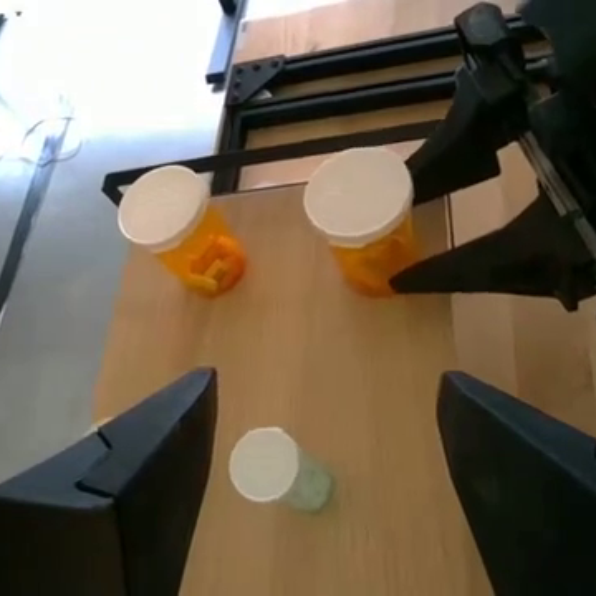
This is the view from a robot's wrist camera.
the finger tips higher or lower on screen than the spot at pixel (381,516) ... Higher
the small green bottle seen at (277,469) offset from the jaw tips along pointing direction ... 7.1 cm
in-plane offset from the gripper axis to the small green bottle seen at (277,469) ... Left by 1.2 cm / down by 7.1 cm
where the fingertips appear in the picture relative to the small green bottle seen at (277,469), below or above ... Above
